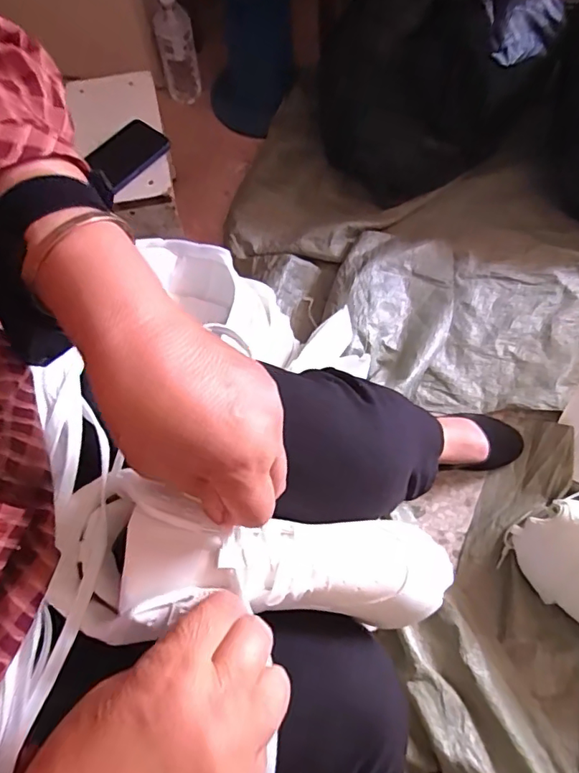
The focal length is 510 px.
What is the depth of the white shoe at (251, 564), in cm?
30.8
